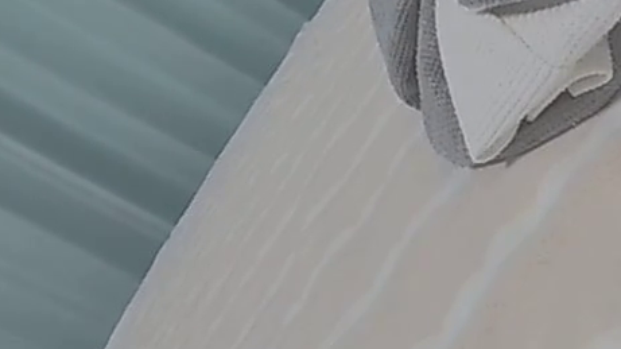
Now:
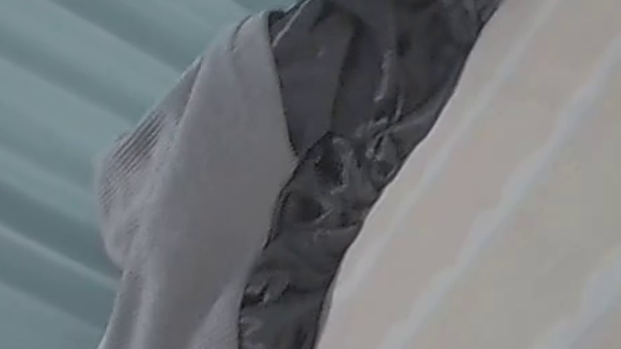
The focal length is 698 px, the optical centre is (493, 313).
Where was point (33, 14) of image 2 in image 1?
out of view
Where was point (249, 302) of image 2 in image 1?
out of view
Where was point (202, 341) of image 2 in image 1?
out of view
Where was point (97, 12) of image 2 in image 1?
out of view
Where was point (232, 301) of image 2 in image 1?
out of view
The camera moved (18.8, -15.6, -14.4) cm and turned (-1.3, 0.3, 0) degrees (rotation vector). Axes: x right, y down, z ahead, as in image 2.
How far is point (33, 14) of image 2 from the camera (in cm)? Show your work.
In image 1: out of view, so can't triangulate
Depth by eye ≈ 126.1 cm
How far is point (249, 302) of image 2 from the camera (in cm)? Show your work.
In image 1: out of view, so can't triangulate
Depth by eye ≈ 33.2 cm
